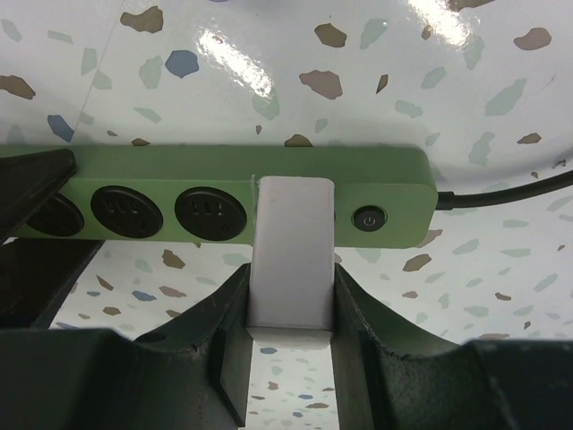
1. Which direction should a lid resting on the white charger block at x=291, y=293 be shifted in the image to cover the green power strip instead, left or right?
right
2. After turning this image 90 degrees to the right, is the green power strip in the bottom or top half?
bottom
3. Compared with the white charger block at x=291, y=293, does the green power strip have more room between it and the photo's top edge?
no
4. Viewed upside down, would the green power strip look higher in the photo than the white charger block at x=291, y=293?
no
